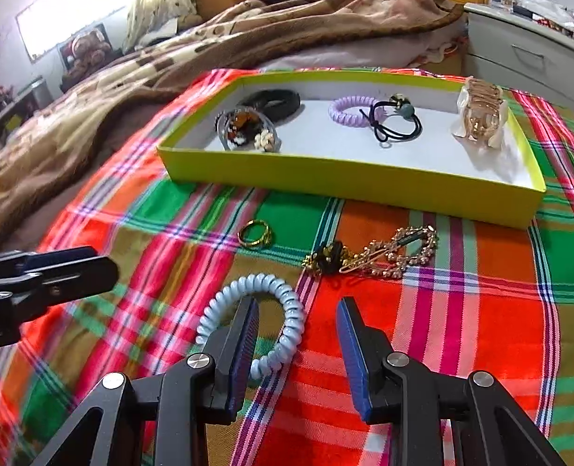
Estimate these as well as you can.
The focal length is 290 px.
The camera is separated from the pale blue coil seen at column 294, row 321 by 12.5 cm.
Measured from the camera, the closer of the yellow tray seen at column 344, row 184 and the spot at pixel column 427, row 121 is the yellow tray seen at column 344, row 184.
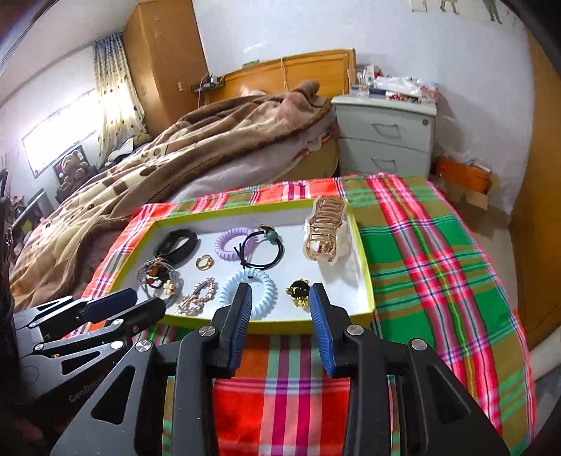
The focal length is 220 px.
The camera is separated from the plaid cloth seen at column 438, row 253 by 19.0 cm.
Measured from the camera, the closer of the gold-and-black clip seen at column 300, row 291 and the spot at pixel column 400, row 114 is the gold-and-black clip seen at column 300, row 291.
